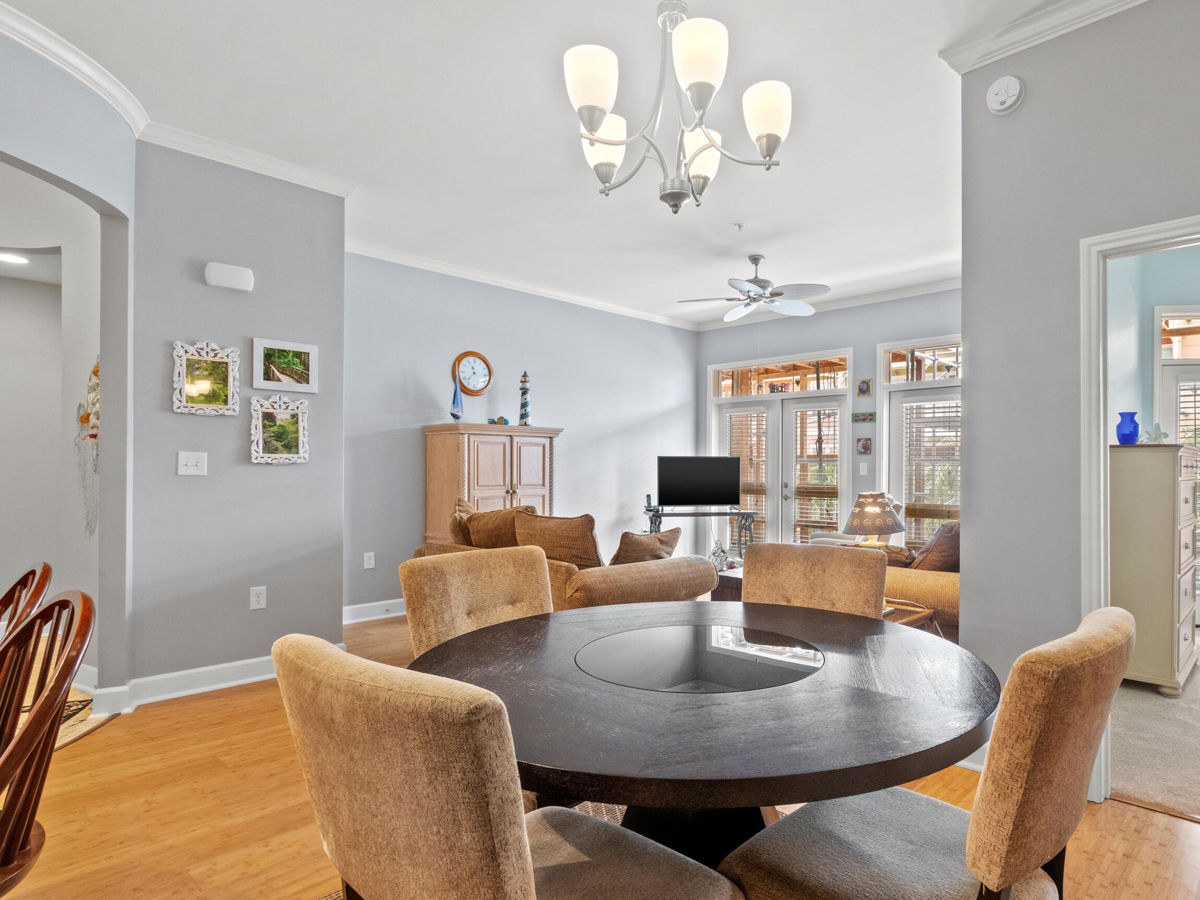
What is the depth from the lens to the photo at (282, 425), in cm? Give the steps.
Edge pixels: (279, 394), (279, 463)
Physical size across the view ≈ 40.8 cm
Apparent size = 463 - 394 = 69 px
Focal length ≈ 650 px
Distance = focal length × physical size / apparent size = 650 × 40.8 / 69 = 384.3 cm
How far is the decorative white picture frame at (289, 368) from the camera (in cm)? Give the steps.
Edge pixels: (252, 365), (319, 365)
Physical size across the view ≈ 40.2 cm
Apparent size = 319 - 252 = 67 px
Distance = focal length × physical size / apparent size = 650 × 40.2 / 67 = 390.0 cm
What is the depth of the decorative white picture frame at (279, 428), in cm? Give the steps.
Edge pixels: (279, 395), (279, 463)
Physical size across the view ≈ 40.5 cm
Apparent size = 463 - 395 = 68 px
Distance = focal length × physical size / apparent size = 650 × 40.5 / 68 = 387.1 cm
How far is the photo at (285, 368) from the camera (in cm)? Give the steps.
Edge pixels: (252, 365), (319, 365)
Physical size across the view ≈ 40.3 cm
Apparent size = 319 - 252 = 67 px
Distance = focal length × physical size / apparent size = 650 × 40.3 / 67 = 391.0 cm
